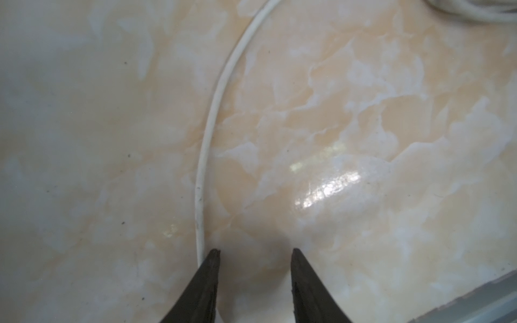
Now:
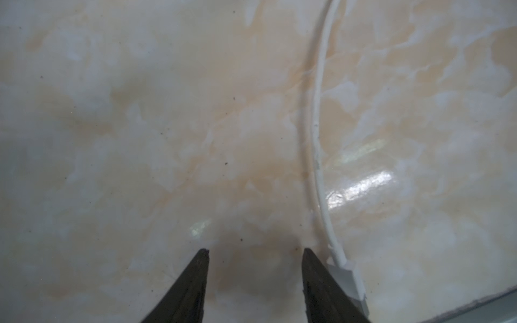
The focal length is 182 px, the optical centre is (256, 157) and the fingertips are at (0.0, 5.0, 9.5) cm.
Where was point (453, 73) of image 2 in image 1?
[348, 137]
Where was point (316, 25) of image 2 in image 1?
[214, 84]
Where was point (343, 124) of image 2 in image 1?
[244, 184]
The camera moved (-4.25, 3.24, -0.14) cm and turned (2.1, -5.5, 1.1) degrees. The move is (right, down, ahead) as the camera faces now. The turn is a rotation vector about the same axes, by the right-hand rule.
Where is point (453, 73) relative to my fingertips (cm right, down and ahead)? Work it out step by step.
Same point in image 1: (348, 137)
Lens distortion: small
Corrected for the turn = (348, 137) rotated by (-2.1, 5.5, -1.1) degrees = (370, 141)
Disparity in x = 370 − 453 = -83 px
Pixels from centre = 370 − 256 = 114 px
Depth = (focal length × move right − pixels from centre × move ahead) ÷ disparity = (182 × (-4.25) − 114 × (-0.14)) ÷ (-83) = (-773.5 − (-15.96)) ÷ (-83) = -757.54 ÷ (-83) = 9.1 cm
Right of the camera ≈ 10.0 cm
Down from the camera ≈ -4.0 cm
Offset = (right, down, depth) − fingertips = (10.0, -4.0, 9.1) − (0.0, 5.0, 9.5) = (10.0, -9.0, -0.4) cm
If I closed now, would that point be between the fingertips? no
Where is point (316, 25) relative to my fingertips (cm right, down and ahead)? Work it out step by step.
Same point in image 1: (214, 84)
Lens distortion: small
Corrected for the turn = (214, 84) rotated by (-2.1, 5.5, -1.1) degrees = (231, 93)
Disparity in x = 231 − 316 = -85 px
Pixels from centre = 231 − 256 = -25 px
Depth = (focal length × move right − pixels from centre × move ahead) ÷ disparity = (182 × (-4.25) − (-25) × (-0.14)) ÷ (-85) = (-773.5 − 3.5) ÷ (-85) = -777 ÷ (-85) = 9.1 cm
Right of the camera ≈ 3.0 cm
Down from the camera ≈ -6.2 cm
Offset = (right, down, depth) − fingertips = (3.0, -6.2, 9.1) − (0.0, 5.0, 9.5) = (3.0, -11.2, -0.4) cm
If I closed now, would that point be between the fingertips? no
